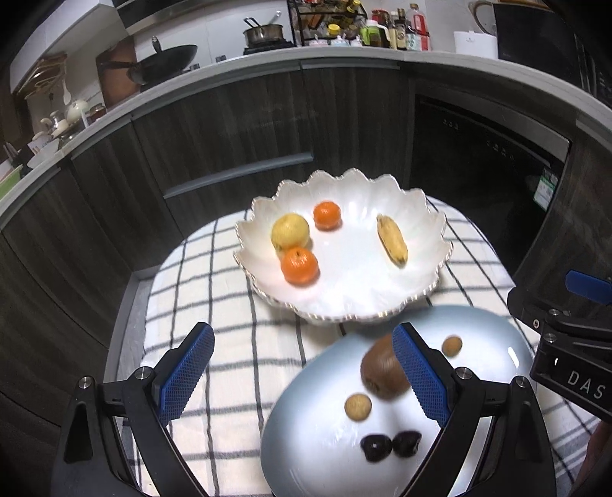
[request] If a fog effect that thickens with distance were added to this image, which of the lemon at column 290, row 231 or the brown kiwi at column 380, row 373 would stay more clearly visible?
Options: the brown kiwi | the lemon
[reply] the brown kiwi
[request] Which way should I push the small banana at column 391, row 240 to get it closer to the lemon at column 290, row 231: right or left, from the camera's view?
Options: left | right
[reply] left
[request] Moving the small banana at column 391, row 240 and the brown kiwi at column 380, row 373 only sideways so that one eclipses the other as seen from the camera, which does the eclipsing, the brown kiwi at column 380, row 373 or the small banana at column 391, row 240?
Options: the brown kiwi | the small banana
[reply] the brown kiwi
